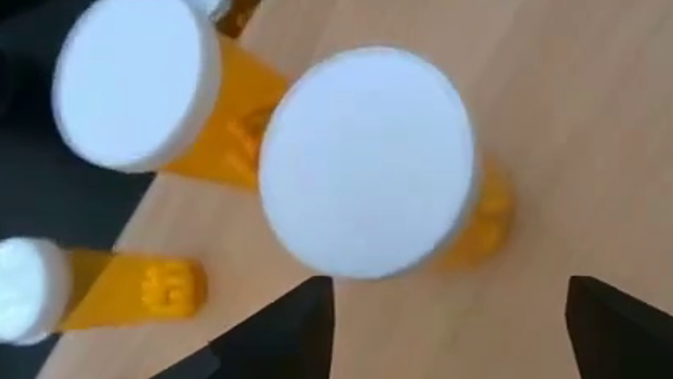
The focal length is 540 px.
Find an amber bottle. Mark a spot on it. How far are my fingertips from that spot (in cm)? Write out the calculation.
Where the fingertips would meet: at (461, 301), depth ≈ 11.0 cm
Amber bottle: at (369, 160), depth ≈ 10.0 cm
Ahead = object depth − fingertip depth = 10.0 − 11.0 = -1.0 cm
Right of the fingertips ≈ -1.8 cm
Down from the fingertips ≈ -2.8 cm
Total distance = √(ahead² + right² + down²) = √((-1.0)² + (-1.8)² + (-2.8)²) = 3.5 cm
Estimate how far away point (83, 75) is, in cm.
12.9
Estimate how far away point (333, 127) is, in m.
0.104
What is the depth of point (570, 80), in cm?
15.3
